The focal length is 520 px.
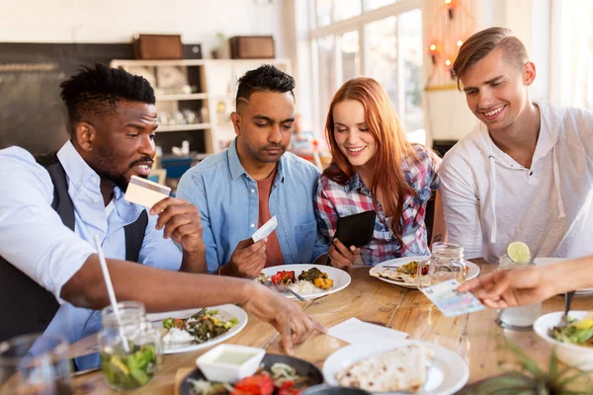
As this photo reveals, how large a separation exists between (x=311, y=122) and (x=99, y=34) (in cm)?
327

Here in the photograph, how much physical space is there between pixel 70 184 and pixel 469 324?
1295mm

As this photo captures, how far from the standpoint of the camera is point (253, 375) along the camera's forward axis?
108 centimetres

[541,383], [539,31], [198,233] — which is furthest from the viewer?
[539,31]

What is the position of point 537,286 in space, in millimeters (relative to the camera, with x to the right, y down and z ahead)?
(600, 223, 1286)

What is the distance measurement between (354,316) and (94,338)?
0.74 m

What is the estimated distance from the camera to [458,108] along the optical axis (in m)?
4.81

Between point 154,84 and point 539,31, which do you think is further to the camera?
point 154,84

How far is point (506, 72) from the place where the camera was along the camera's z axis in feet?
6.88

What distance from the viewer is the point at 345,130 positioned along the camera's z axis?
2314mm

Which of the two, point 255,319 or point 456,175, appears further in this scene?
point 456,175

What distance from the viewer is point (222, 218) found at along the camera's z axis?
97.3 inches

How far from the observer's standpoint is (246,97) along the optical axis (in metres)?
2.47

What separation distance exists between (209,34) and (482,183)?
5999 mm

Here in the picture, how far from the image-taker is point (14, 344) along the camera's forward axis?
891 millimetres

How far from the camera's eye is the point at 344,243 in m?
2.00

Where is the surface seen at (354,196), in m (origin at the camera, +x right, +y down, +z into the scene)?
(0.26, -0.01, 2.33)

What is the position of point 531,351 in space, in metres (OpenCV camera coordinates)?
(0.56, 0.36, 1.22)

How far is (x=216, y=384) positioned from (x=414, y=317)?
2.15 feet

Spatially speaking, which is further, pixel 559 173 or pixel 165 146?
pixel 165 146

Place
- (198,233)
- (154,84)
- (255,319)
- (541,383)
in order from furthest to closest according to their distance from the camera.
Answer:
(154,84)
(198,233)
(255,319)
(541,383)

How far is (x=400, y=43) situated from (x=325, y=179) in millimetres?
4311

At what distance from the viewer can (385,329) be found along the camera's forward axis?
1.40m
